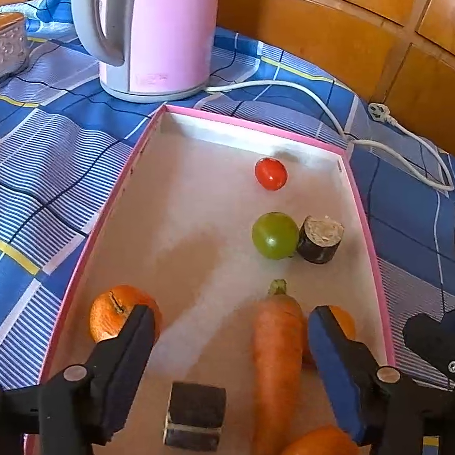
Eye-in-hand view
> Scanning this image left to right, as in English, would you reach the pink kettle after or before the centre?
before
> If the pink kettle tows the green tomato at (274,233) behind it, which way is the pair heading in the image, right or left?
left
